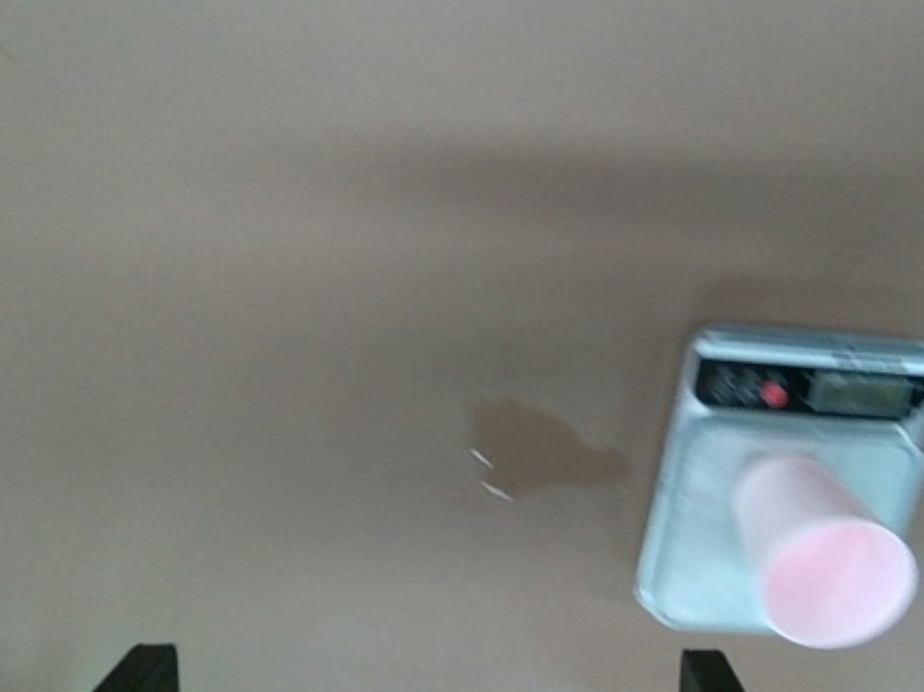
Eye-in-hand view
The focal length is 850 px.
Of the wet stain at pixel <530, 452> and the pink cup, nearest the camera position is the pink cup.
The width of the pink cup is 0.073 meters.
The span of the pink cup along its longest direction is 0.105 meters.
